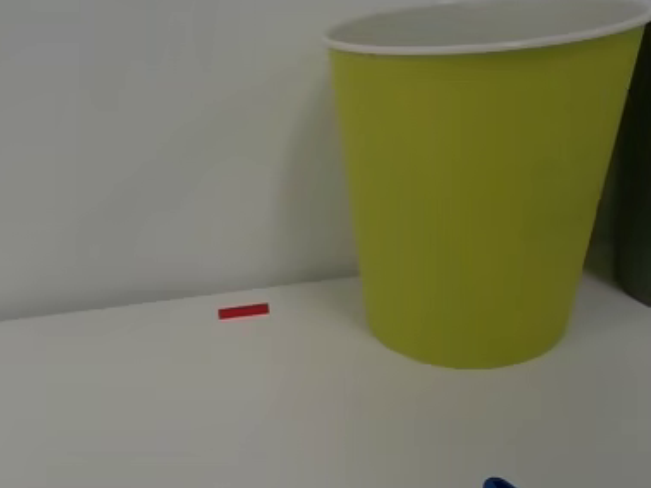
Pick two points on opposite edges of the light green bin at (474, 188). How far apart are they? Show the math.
True span ≈ 27.4 cm
Opposite edges: (487, 1), (514, 362)
Span in pixels = sqrt((514 - 487)^2 + (362 - 1)^2) = 362 px
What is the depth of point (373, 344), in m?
0.53
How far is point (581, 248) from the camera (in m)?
0.46
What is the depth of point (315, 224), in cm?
62.7
